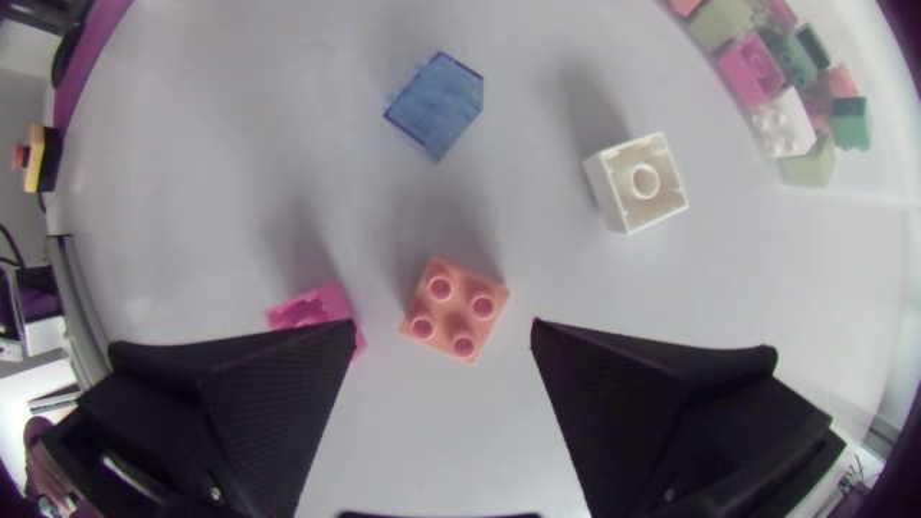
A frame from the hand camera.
The width of the four-stud brick at [454, 311] is 3.1 centimeters.
Straight-line distance, the four-stud brick at [454, 311] to the single-stud brick at [638, 182]: 8.4 centimeters.
